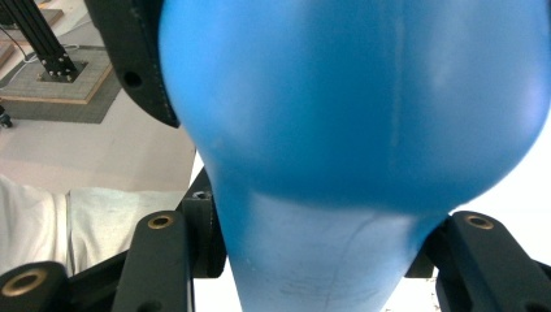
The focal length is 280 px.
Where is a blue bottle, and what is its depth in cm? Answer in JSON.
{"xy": [351, 130], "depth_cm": 4.1}
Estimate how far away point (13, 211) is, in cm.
35.3
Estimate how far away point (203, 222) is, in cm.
7.8
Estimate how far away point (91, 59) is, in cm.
141.8
